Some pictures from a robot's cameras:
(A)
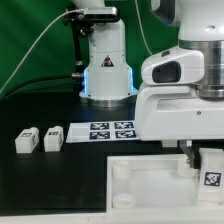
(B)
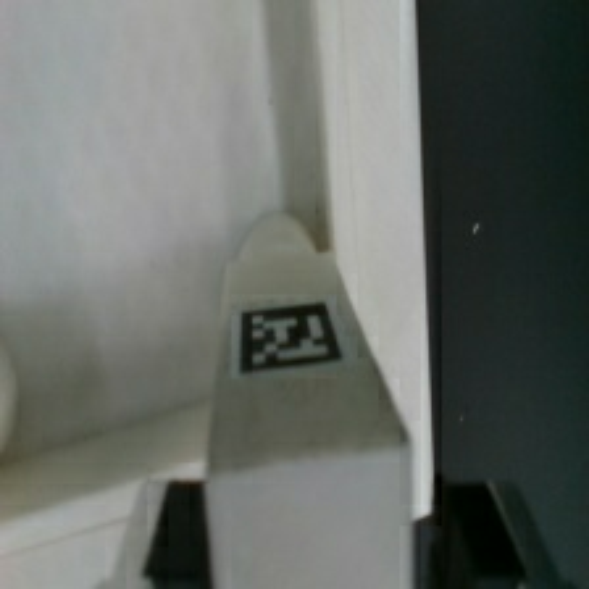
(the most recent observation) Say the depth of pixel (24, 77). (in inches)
5.4 inches
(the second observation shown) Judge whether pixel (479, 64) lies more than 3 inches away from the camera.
yes
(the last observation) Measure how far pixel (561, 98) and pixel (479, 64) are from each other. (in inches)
1.3 inches
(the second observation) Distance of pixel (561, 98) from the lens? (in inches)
5.9 inches
